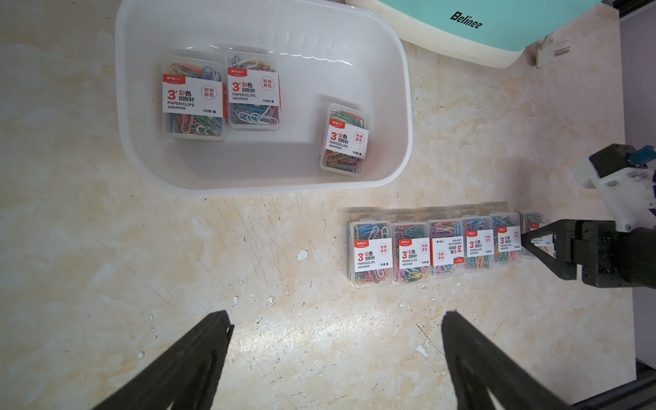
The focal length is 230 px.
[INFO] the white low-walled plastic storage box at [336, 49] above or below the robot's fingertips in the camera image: above
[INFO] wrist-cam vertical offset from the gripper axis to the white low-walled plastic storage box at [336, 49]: up: 11.2 cm
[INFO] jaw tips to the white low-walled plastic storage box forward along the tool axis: 24.0 cm
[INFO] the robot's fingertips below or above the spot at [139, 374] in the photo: above
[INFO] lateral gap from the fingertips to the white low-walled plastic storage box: right: 0.7 cm
